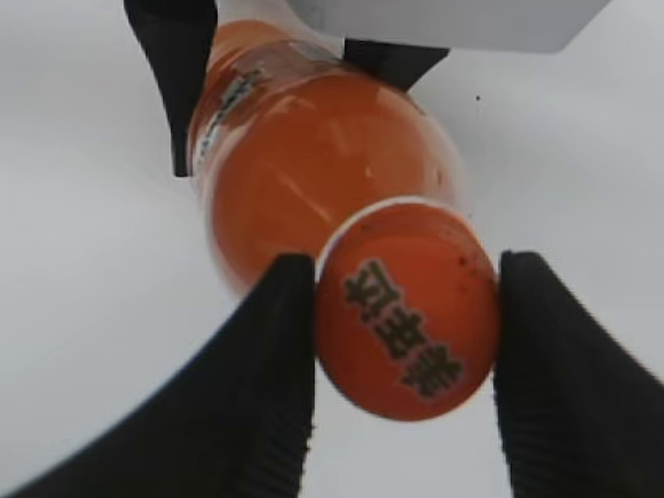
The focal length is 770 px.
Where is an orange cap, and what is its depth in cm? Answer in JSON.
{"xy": [407, 315], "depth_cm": 11.1}
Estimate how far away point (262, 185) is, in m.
0.15
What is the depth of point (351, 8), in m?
0.15
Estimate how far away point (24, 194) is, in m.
0.32
